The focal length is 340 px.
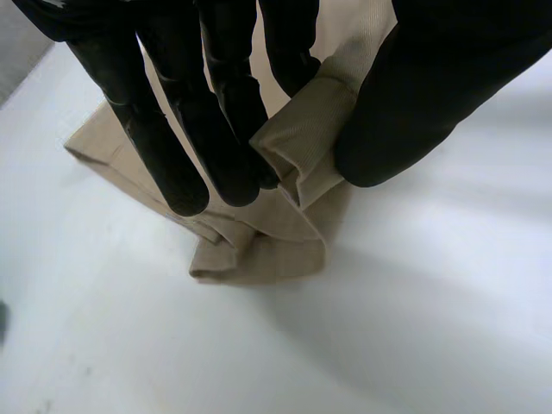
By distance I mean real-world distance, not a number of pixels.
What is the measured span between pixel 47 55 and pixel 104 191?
0.52 meters

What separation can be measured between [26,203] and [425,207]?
0.44 metres

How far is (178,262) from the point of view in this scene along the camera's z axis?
0.26 m

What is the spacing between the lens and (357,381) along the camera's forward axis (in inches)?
7.13

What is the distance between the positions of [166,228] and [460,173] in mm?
224

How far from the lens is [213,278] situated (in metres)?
0.24

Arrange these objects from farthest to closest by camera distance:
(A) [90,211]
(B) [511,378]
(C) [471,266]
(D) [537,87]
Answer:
(A) [90,211] > (D) [537,87] > (C) [471,266] > (B) [511,378]

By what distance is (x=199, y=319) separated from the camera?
233 millimetres

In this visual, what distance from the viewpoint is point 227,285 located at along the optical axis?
23.8 cm

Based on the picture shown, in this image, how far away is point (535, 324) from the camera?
16.5 cm

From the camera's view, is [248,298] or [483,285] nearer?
[483,285]

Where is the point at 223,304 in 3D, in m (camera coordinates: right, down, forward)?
(-0.036, 0.064, 0.232)

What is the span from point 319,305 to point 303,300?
11mm

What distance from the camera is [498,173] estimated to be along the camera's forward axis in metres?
0.20

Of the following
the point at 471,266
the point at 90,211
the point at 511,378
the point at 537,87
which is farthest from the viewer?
the point at 90,211

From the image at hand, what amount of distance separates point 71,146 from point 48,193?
0.06 metres

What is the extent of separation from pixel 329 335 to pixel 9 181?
1.580 feet

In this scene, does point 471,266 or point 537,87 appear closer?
point 471,266

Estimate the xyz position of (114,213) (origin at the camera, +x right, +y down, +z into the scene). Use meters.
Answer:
(-0.155, 0.003, 0.322)

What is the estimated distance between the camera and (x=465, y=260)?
18.9cm

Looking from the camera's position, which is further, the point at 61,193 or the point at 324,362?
the point at 61,193

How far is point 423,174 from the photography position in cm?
22.0

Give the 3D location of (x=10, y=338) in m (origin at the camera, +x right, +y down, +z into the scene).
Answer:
(-0.237, 0.115, 0.299)
